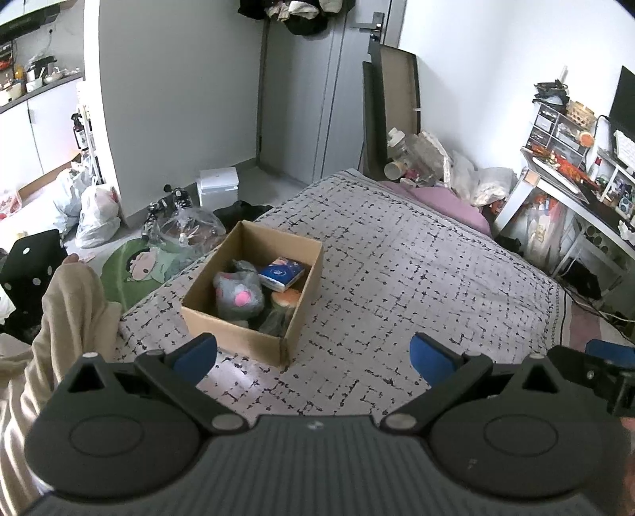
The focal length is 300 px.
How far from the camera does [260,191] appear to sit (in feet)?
5.20

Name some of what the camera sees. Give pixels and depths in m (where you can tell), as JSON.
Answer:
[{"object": "cluttered desk", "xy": [575, 186]}, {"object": "patterned bedspread", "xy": [417, 278], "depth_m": 0.564}, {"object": "purple pillow", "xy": [444, 202], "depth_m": 0.787}, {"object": "open cardboard box", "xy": [237, 337], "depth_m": 0.361}, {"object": "white box", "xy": [218, 186], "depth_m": 1.327}]

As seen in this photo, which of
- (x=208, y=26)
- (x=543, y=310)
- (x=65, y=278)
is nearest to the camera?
(x=65, y=278)

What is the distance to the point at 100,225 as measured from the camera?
42.80 inches

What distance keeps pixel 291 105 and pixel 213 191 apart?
0.62 m

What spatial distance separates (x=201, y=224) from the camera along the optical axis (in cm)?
121.4

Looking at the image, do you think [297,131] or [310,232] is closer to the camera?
[310,232]

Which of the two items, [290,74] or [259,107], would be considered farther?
[259,107]

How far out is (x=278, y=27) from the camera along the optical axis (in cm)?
116.0

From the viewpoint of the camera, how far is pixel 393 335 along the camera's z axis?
17.87 inches

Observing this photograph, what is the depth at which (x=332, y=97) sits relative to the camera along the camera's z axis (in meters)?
1.25

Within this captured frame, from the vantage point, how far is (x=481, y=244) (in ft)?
2.15

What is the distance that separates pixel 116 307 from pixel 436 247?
0.67 meters

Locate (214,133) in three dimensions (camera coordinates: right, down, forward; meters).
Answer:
(-0.531, -0.691, 1.392)

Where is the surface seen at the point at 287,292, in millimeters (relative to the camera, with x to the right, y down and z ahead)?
(-41, 43, 450)

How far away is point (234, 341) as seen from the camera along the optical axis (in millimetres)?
370

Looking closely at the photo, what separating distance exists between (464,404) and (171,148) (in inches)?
58.77

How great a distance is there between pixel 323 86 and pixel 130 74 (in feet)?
2.93
